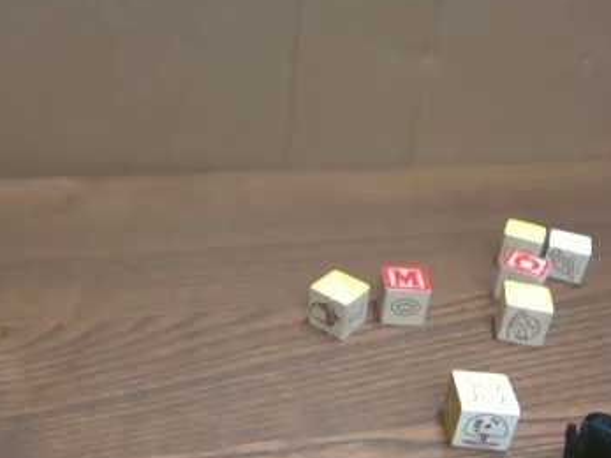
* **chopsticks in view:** N.
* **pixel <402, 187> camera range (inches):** 24.0
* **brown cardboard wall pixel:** <231, 46>
